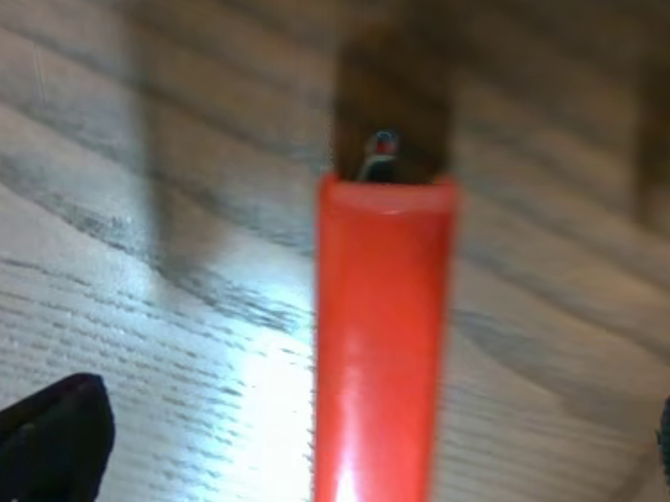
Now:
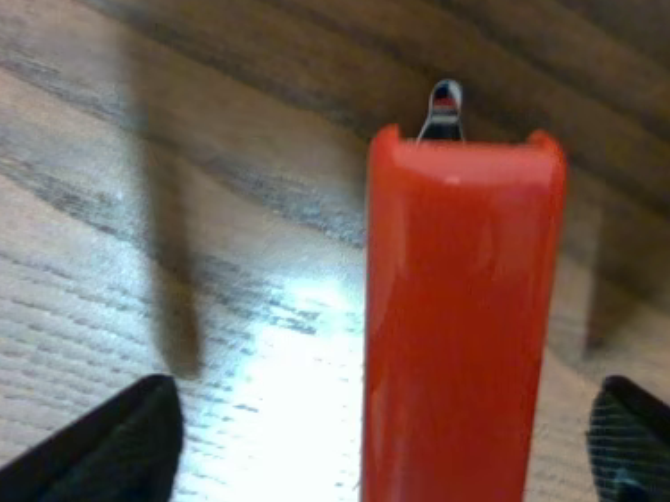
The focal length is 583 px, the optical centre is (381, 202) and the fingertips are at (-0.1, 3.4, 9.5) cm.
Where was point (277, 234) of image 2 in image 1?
[254, 250]
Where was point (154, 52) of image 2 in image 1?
[157, 111]
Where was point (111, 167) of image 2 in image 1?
[123, 197]
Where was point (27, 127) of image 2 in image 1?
[58, 167]
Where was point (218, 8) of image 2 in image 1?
[207, 78]
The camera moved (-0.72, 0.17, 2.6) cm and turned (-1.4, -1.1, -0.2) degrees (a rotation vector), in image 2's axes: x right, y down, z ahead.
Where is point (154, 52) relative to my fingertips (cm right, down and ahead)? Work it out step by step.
In image 1: (157, 111)
Lens distortion: small
Corrected for the turn = (157, 111) rotated by (1.4, 1.1, 0.2) degrees = (169, 96)
Parallax in y = 96 - 52 = 44 px
Pixels from centre = 96 - 202 = -106 px
Depth = (focal length * move down - pixels from centre * move ahead) / parallax = (583 * 0.17 - (-106) * 2.6) / 44 = (99.11 - (-275.6)) / 44 = 374.71 / 44 = 8.5 cm
Right of the camera = (x - centre x) * depth / focal length = (154 - 381) * 8.5 / 583 = -3.3 cm
Down from the camera = (y - centre y) * depth / focal length = (52 - 202) * 8.5 / 583 = -2.2 cm
From the fingertips = (right, down, depth) - fingertips = (-3.3, -2.2, 8.5) - (-0.1, 3.4, 9.5) = (-3.2, -5.6, -1.0) cm
Between the fingers? no
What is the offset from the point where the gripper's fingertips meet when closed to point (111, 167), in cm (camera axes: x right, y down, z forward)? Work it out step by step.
In image 1: (123, 197)
Lens distortion: small
Corrected for the turn = (123, 197) rotated by (1.4, 1.1, 0.2) degrees = (136, 182)
Parallax in x = 136 - 111 = 25 px
Pixels from centre = 136 - 381 = -245 px
Depth = (focal length * move right - pixels from centre * move ahead) / parallax = (583 * (-0.72) - (-245) * 2.6) / 25 = (-419.76 - (-637)) / 25 = 217.24 / 25 = 8.7 cm
Right of the camera = (x - centre x) * depth / focal length = (111 - 381) * 8.7 / 583 = -4.0 cm
Down from the camera = (y - centre y) * depth / focal length = (167 - 202) * 8.7 / 583 = -0.5 cm
From the fingertips = (right, down, depth) - fingertips = (-4.0, -0.5, 8.7) - (-0.1, 3.4, 9.5) = (-3.9, -3.9, -0.8) cm
Between the fingers? no
